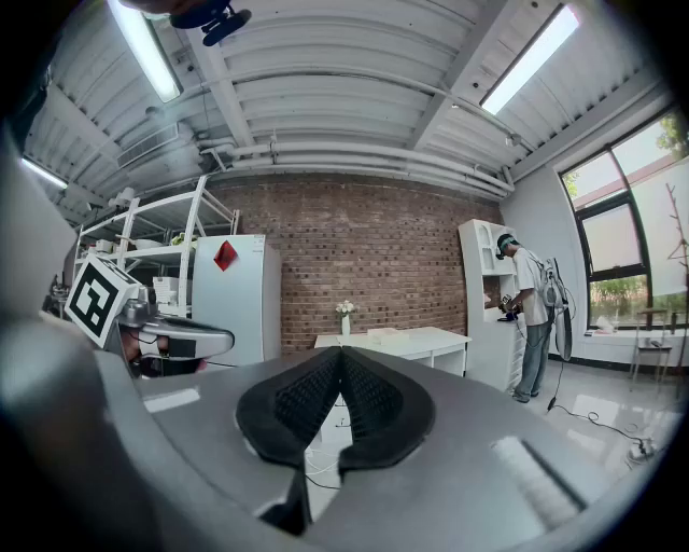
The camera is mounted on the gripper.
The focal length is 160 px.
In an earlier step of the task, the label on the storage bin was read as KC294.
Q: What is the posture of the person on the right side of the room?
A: Standing upright
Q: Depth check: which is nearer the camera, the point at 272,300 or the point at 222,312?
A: the point at 222,312
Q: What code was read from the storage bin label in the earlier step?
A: The code read from the storage bin label was KC294.
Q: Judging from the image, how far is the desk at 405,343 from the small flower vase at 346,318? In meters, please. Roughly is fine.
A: 0.6 metres
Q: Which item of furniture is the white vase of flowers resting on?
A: The vase of flowers is resting on a white table.
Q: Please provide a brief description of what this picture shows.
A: A fisheye view past black gripper fingers shows a room with a brick wall, white furniture, a refrigerator, and a person wearing headgear and a backpack near a large window.
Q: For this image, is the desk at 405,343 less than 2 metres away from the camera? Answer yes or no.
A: yes
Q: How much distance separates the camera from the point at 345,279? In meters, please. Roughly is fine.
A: 1.6 metres
